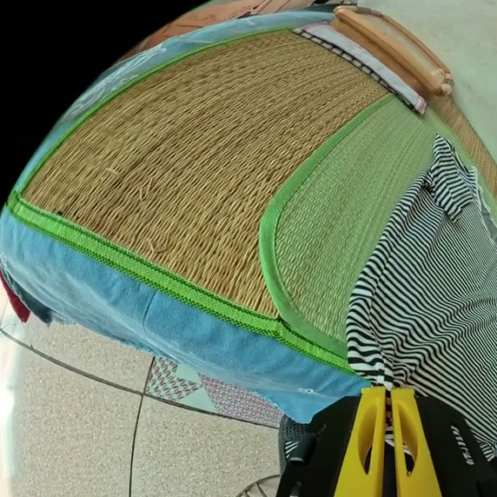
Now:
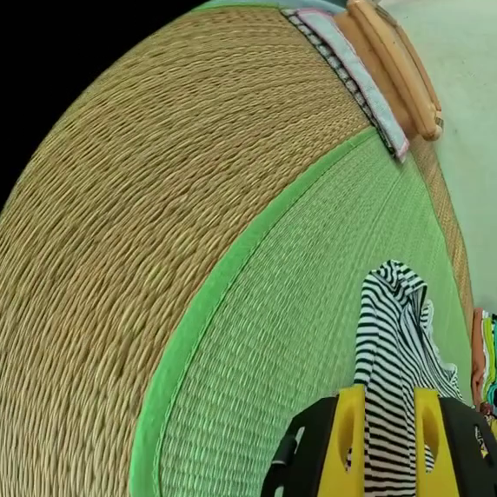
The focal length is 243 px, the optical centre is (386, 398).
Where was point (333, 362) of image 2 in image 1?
[380, 211]
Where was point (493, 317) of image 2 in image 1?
out of view
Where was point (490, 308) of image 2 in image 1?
out of view
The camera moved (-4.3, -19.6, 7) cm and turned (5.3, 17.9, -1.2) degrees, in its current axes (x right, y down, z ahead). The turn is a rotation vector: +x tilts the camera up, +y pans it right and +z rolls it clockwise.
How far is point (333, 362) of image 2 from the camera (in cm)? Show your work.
Match in image 1: (380, 211)
Lens distortion: too large to triangulate
Estimated depth ≈ 21.0 cm
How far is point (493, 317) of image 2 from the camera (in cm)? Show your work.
Match in image 1: out of view, so can't triangulate
Estimated depth ≈ 118.0 cm
